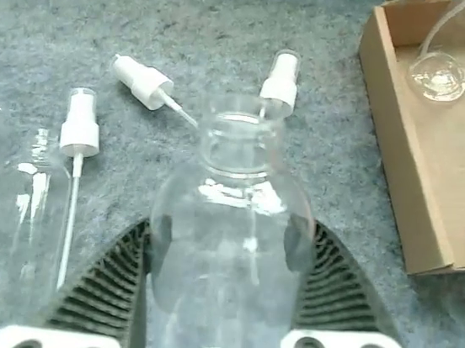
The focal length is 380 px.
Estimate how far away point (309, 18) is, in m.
0.275
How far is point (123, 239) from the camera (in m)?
0.107
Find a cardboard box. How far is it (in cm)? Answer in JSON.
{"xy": [427, 139], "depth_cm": 23.2}
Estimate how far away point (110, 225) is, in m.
0.224
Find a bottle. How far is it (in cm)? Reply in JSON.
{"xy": [13, 269], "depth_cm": 21.7}
